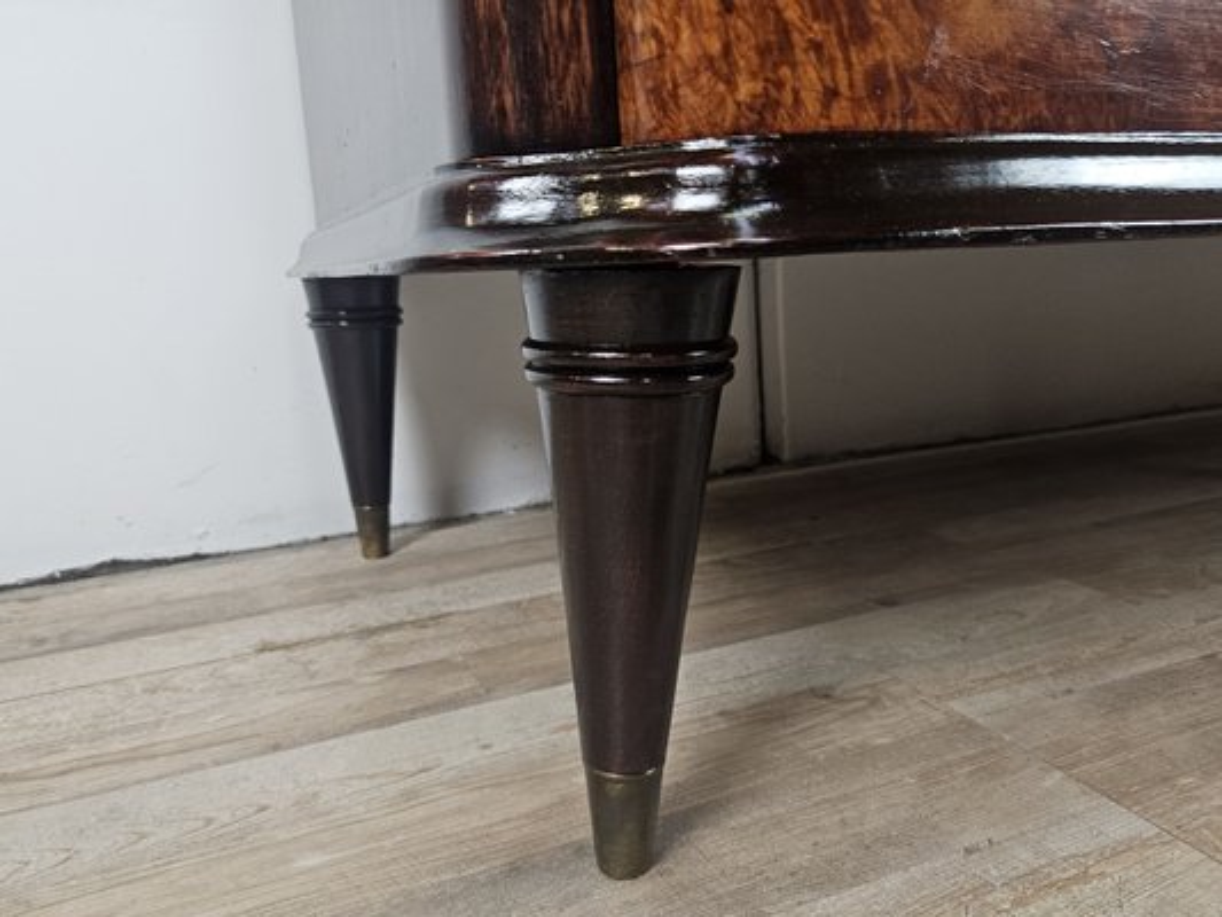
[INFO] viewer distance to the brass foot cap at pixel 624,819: 57.2 centimetres.
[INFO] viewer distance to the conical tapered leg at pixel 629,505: 53.4 centimetres.
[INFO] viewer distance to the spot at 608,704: 55.7 centimetres.
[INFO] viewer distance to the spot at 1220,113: 57.4 centimetres.
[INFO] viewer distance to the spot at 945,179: 52.5 centimetres.
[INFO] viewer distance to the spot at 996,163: 53.3 centimetres.
